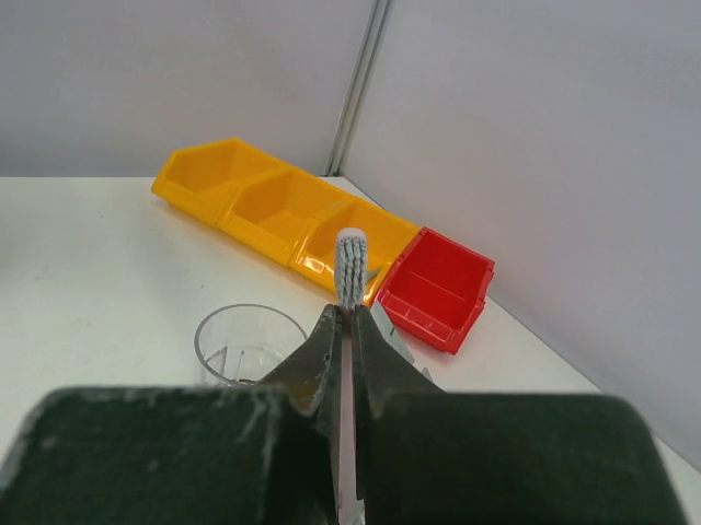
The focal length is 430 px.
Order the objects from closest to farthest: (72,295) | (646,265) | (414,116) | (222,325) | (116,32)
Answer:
(222,325), (72,295), (646,265), (116,32), (414,116)

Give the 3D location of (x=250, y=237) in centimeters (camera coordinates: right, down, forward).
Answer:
(-13.7, -3.7, 57.4)

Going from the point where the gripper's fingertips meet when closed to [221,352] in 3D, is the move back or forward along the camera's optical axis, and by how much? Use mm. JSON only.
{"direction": "forward", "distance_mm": 194}

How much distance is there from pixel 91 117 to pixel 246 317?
1.761ft

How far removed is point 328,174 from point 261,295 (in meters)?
0.549

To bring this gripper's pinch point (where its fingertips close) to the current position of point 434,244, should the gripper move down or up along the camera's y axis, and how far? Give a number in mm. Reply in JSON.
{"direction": "up", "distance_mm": 49}

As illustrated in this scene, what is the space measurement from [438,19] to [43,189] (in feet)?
2.245

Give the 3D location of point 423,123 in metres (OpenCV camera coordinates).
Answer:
(0.134, -0.269, 0.802)

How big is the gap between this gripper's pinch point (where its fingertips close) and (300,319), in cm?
37.8

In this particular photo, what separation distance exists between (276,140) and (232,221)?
0.366 m

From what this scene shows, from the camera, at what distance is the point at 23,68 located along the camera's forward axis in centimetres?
58.2

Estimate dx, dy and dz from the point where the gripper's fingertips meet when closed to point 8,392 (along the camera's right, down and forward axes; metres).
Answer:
(-0.276, 0.085, 0.191)

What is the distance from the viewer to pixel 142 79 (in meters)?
0.674

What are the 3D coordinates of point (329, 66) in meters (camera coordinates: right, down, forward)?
(-0.046, -0.400, 0.849)

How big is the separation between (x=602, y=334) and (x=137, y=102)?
2.639ft

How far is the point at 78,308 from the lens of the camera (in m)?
0.429

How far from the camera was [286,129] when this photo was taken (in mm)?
883

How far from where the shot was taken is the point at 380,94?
2.874 ft

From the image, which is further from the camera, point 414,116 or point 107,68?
point 414,116

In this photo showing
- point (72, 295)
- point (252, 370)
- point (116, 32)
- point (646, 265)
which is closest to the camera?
point (252, 370)

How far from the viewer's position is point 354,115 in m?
0.938

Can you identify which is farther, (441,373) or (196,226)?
(196,226)

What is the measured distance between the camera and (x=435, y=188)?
2.636 ft

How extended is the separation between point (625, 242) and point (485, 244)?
21.7 centimetres

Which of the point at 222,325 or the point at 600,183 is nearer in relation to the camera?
the point at 222,325

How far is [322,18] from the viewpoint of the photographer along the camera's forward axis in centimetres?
78.3

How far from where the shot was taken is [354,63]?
88.1 centimetres
